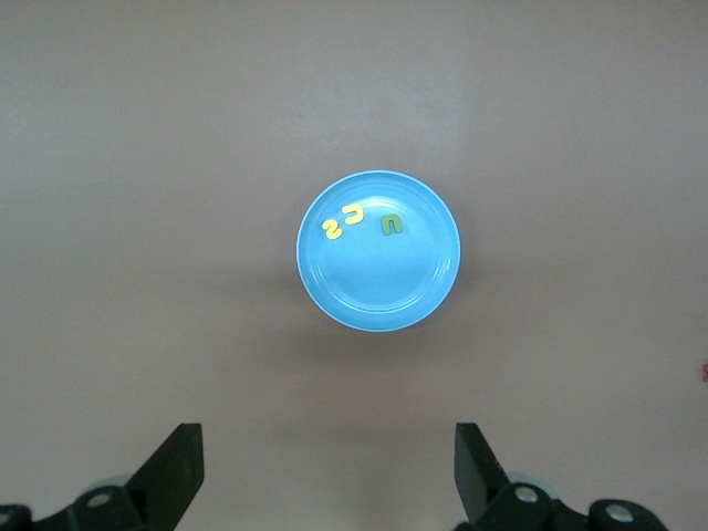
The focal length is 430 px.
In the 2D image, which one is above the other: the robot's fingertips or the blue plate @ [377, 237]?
the blue plate @ [377, 237]
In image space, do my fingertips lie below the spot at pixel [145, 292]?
yes
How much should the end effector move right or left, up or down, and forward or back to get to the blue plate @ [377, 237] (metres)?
right 0.035 meters, up 0.071 meters, forward 0.375 meters
